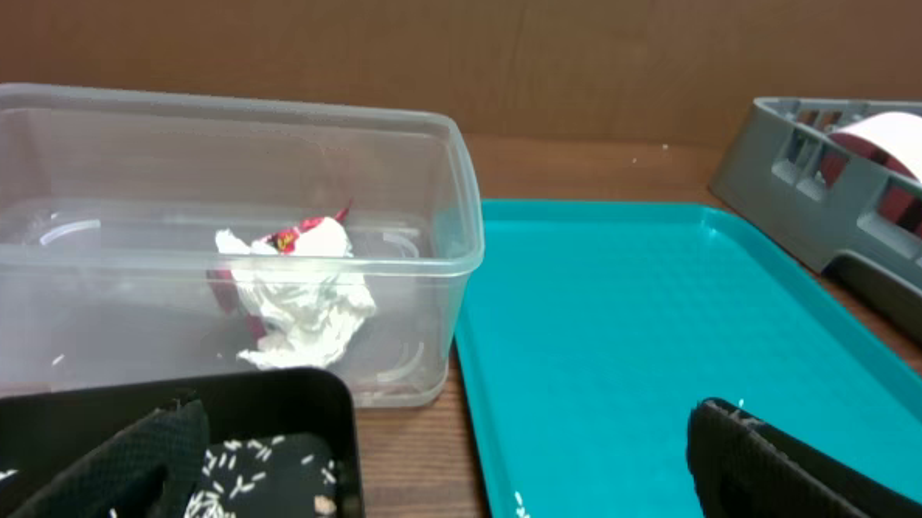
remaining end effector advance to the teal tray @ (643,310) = 24.2 centimeters
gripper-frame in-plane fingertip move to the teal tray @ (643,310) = 14.3 centimeters right and 13.9 centimeters down
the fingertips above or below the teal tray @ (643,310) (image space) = below
